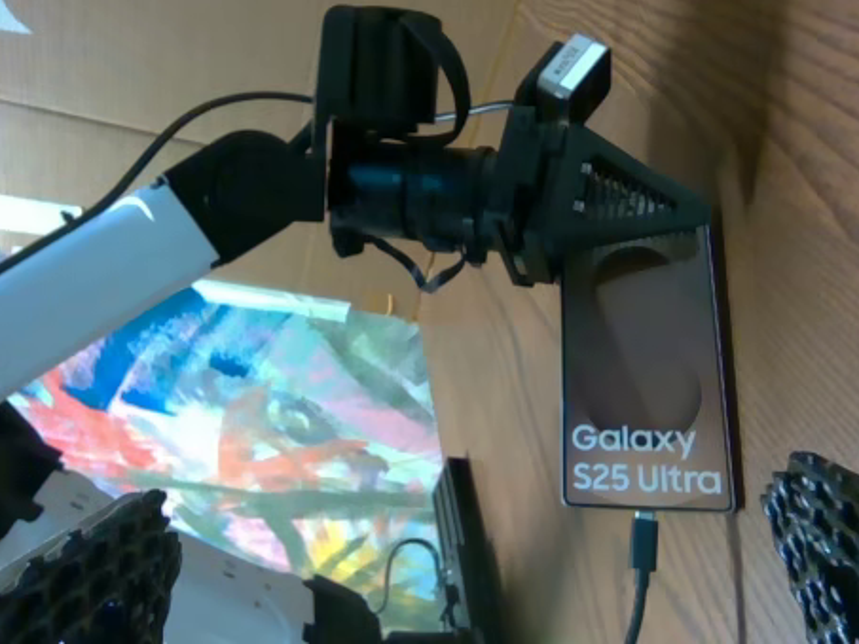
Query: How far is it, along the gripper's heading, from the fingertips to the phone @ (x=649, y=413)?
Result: Approx. 18 centimetres
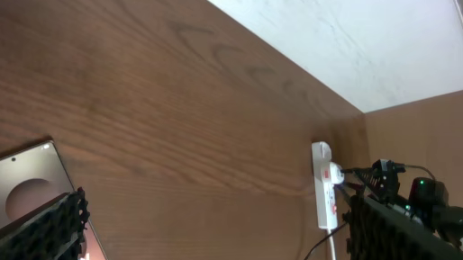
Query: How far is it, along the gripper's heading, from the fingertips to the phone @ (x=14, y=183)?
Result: Approx. 15 centimetres
